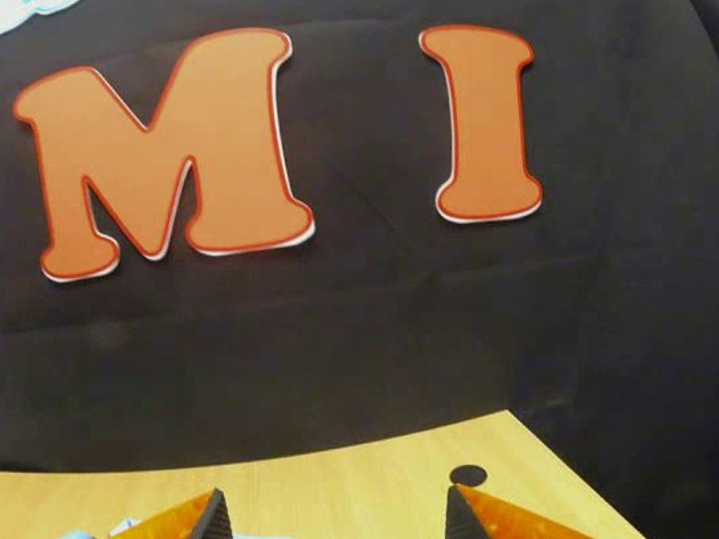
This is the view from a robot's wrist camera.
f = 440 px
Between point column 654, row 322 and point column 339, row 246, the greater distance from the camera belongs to point column 654, row 322.
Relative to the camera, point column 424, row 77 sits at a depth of 503 mm.
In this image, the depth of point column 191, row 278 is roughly 508 mm.
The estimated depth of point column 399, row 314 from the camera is 580 mm.
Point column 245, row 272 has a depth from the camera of 521 mm.
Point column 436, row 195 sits 544 mm from the camera.
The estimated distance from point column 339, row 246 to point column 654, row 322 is 576 mm.
